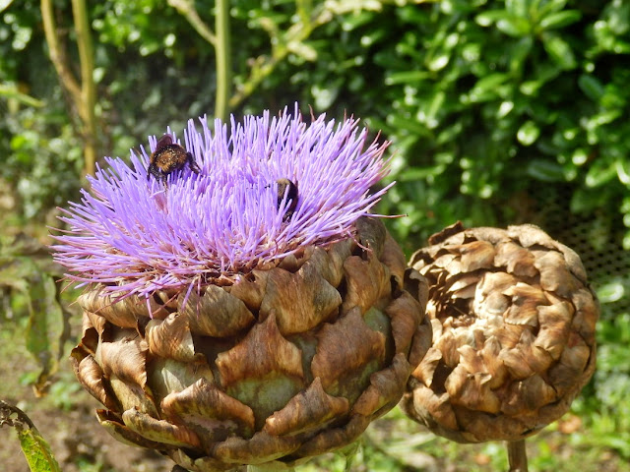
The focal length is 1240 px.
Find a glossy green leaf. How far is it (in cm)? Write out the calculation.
Position in the image: (559, 20)
Edges: (538, 25), (581, 14)
Apparent span = sqrt((581 - 538)^2 + (25 - 14)^2) = 44 px
Real span: about 4.5 cm
Distance from the camera = focal length * real span / apparent span = 1240 * 4.5 / 44 = 126.8 cm
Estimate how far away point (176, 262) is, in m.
0.73
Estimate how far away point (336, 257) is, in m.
0.72
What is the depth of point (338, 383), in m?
0.71
